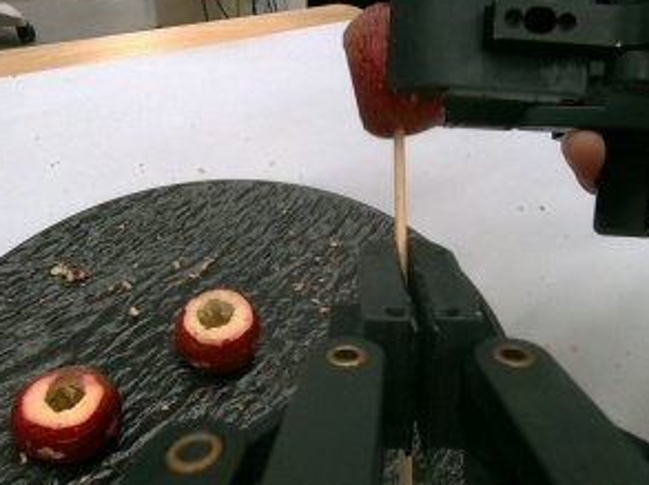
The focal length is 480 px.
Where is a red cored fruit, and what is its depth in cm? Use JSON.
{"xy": [67, 406], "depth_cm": 14.4}
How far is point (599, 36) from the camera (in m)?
0.09
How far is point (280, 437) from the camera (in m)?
0.06
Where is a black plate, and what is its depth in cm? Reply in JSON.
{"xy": [262, 238], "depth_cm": 22.6}
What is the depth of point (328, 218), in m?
0.24
